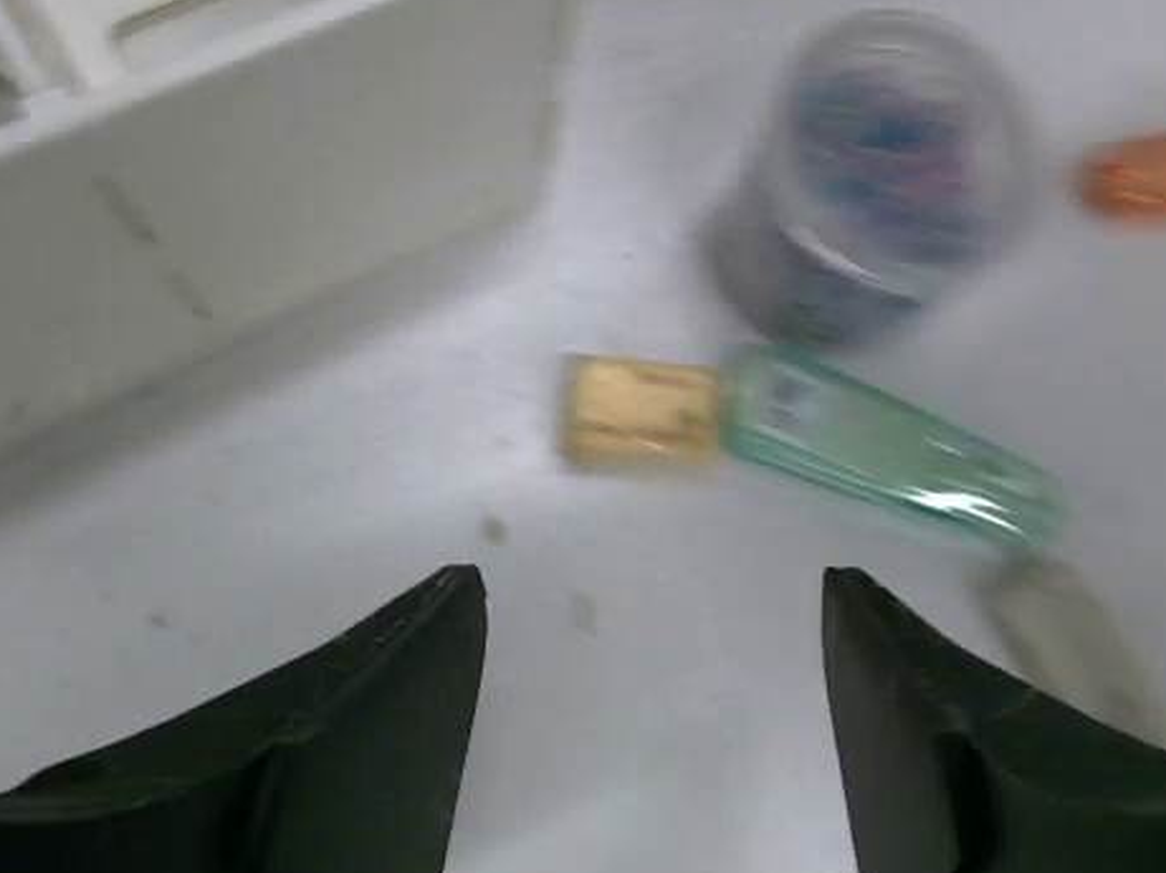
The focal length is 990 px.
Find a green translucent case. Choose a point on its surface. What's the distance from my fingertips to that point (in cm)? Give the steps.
Where the fingertips would meet: at (645, 587), depth ≈ 14.9 cm
Green translucent case: at (797, 416), depth ≈ 22.5 cm
Forward = object depth − fingertip depth = 22.5 − 14.9 = 7.6 cm
Right of the fingertips ≈ 3.2 cm
Down from the fingertips ≈ -3.1 cm
Distance = √(forward² + right² + down²) = √(7.6² + 3.2² + (-3.1)²) = 8.8 cm
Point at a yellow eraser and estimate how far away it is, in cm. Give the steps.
Position in the image: (631, 408)
Edge pixels: (567, 411), (717, 411)
Size in pixels = 717 − 567 = 150 px
Physical size ≈ 3.3 cm
Distance = focal length × physical size ÷ size in pixels = 990 × 3.3 ÷ 150 = 21.8 cm
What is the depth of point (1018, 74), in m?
0.272
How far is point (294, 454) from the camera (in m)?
0.215
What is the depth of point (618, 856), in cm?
21.2
